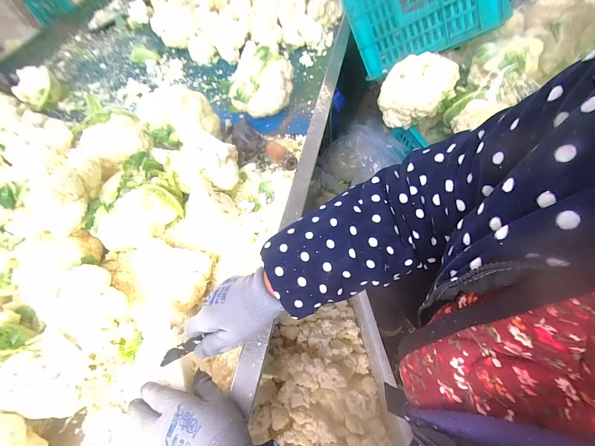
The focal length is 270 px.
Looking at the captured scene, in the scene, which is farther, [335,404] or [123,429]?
[335,404]

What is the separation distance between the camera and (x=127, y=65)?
0.89 metres

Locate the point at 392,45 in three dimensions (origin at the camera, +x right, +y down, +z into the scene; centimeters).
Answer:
(25.8, -48.3, 74.3)

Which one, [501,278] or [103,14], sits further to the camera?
[103,14]

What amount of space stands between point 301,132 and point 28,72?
2.748 feet

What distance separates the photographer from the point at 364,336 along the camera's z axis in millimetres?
556

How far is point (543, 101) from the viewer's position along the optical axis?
7.07 inches

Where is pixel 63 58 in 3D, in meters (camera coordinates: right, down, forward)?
(-0.792, -0.557, 0.925)

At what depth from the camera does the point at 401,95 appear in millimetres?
657

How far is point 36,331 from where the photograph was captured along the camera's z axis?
42.6 centimetres

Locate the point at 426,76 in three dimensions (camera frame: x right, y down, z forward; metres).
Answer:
(0.291, -0.330, 0.615)

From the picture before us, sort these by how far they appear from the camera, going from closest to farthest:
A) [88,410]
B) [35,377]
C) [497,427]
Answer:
[497,427]
[35,377]
[88,410]

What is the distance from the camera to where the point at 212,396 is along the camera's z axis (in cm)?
29.2

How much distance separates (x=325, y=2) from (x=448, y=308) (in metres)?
1.06

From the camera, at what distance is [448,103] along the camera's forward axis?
66.9 cm

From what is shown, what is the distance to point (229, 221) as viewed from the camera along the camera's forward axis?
47.0 centimetres

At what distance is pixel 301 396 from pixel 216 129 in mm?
554

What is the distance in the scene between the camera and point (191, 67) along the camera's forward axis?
2.853 feet

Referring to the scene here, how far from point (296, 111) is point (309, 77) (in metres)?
0.16

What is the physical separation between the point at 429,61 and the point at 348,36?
0.895ft

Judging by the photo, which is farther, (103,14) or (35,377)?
(103,14)

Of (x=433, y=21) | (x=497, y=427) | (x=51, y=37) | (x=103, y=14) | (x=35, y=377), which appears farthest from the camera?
(x=103, y=14)

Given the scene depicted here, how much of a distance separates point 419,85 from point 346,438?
0.74 metres
